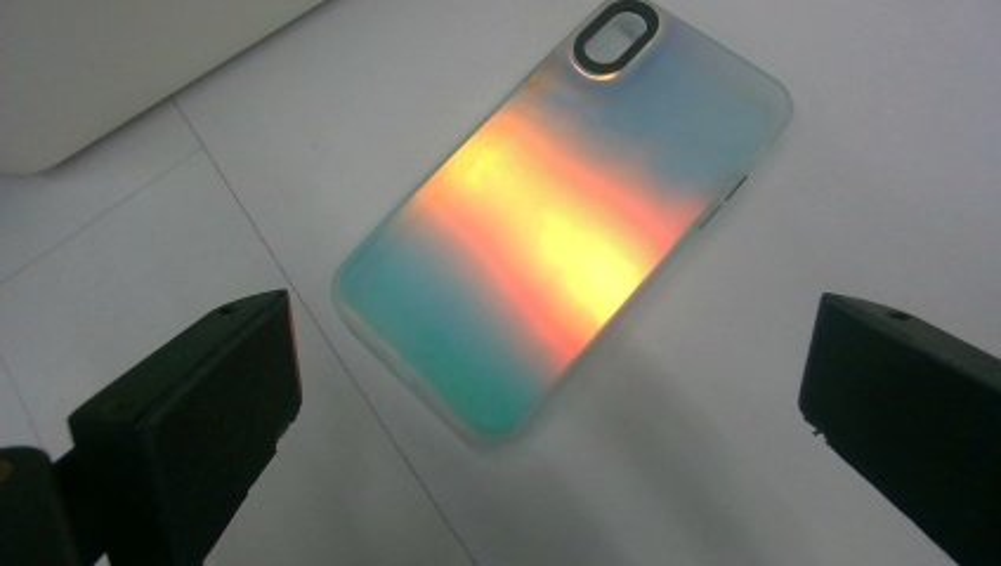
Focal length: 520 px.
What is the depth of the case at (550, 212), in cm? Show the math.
True span ≈ 15.4 cm
Edge pixels: (405, 376), (706, 38)
Span in pixels = sqrt((706 - 405)^2 + (376 - 38)^2) = 453 px
Distance = focal length * true span / span in pixels = 520 * 15.4 / 453 = 17.7 cm
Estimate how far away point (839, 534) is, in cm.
13.9
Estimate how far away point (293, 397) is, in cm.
9.0
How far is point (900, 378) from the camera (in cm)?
7.3
